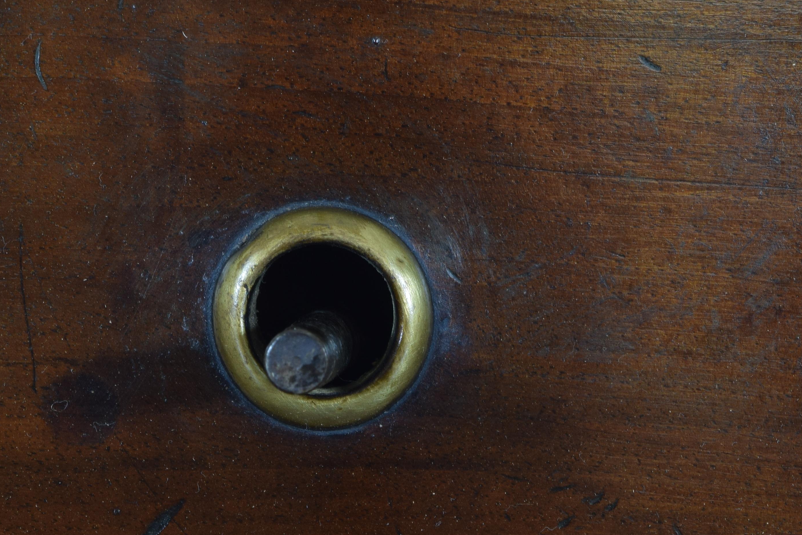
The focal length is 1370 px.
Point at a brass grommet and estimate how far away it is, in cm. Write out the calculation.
Position in the image: (397, 341)
Edge pixels: (245, 242), (403, 392)
Apparent span = √((403 - 245)² + (392 - 242)²) = 218 px
Actual span ≈ 2.5 cm
Distance from the camera = focal length · actual span / apparent span = 1370 · 2.5 / 218 = 15.7 cm
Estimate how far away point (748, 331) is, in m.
0.164
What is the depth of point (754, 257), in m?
0.163
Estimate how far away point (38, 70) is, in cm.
16.0
